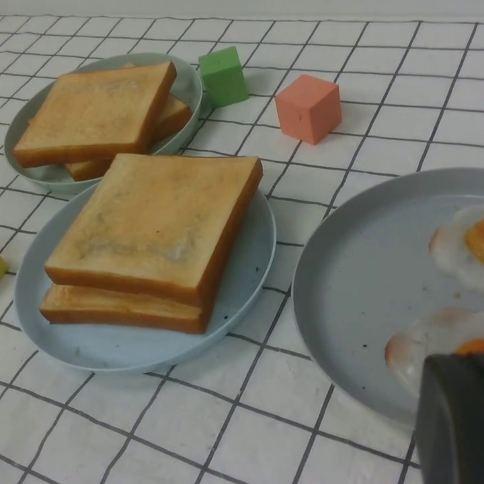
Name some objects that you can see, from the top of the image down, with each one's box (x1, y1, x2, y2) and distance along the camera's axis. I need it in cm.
- green cube: [199, 46, 249, 108]; 51.9 cm
- pale green plate: [4, 53, 203, 194]; 55.4 cm
- toasted bread slice: [13, 62, 176, 168]; 51.9 cm
- red cube: [276, 75, 342, 145]; 45.5 cm
- toasted bread slice: [65, 95, 192, 181]; 52.1 cm
- toasted bread slice: [45, 154, 263, 308]; 39.4 cm
- light blue plate: [14, 186, 276, 372]; 40.0 cm
- toasted bread slice: [40, 284, 212, 334]; 41.0 cm

